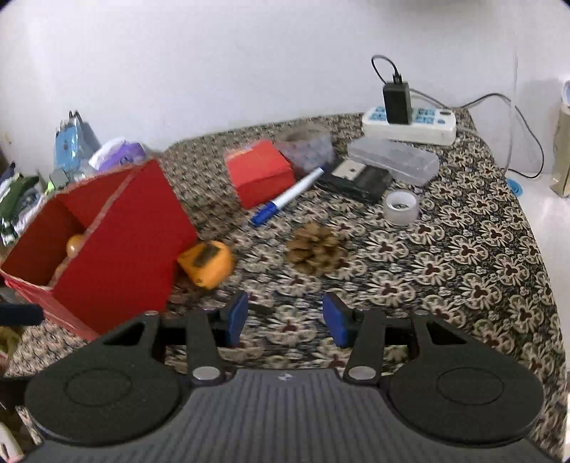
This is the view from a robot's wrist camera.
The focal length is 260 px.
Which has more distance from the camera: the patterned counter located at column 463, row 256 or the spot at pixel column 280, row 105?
spot at pixel column 280, row 105
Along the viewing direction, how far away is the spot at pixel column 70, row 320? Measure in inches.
7.1
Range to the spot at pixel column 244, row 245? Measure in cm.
31.9
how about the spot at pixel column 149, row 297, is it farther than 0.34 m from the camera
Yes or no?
No.
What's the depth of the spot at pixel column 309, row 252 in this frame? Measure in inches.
9.7
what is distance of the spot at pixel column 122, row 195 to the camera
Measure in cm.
22.6
